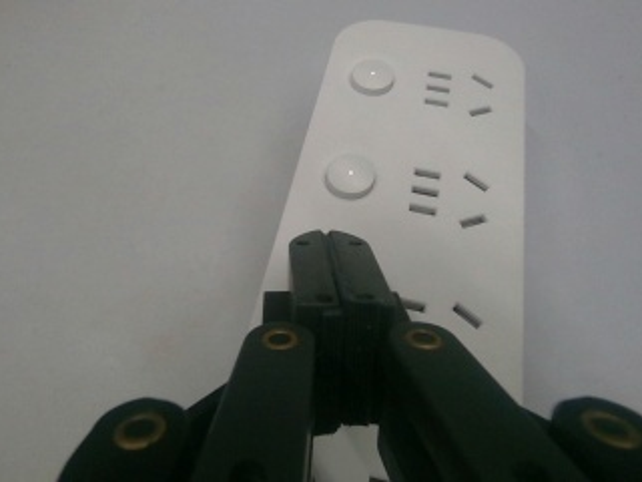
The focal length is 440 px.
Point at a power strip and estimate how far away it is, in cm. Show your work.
Pixel: (410, 175)
Endpoints: (302, 158), (523, 224)
Apparent span = √((523 - 302)² + (224 - 158)²) = 231 px
True span ≈ 6.5 cm
Distance from the camera = focal length × true span / apparent span = 440 × 6.5 / 231 = 12.4 cm
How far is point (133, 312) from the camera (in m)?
0.145
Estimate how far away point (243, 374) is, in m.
0.061
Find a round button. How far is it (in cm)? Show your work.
Pixel: (352, 175)
Endpoints: (326, 176), (374, 176)
Apparent span = 374 - 326 = 48 px
True span ≈ 1.4 cm
Distance from the camera = focal length × true span / apparent span = 440 × 1.4 / 48 = 12.8 cm
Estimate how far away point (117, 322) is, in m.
0.143
